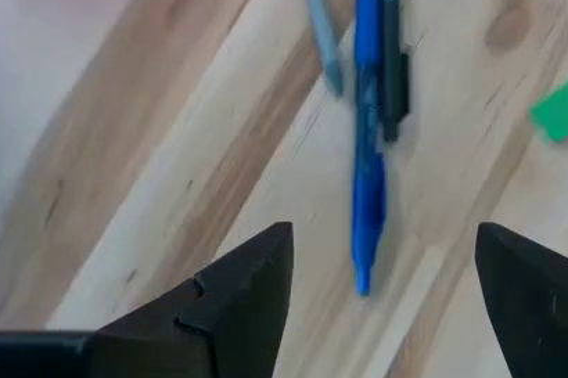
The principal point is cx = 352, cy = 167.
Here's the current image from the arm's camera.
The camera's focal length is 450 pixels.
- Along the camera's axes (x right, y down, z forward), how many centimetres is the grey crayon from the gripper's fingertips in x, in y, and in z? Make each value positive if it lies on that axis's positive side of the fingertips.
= -2.2, -7.6, 8.8
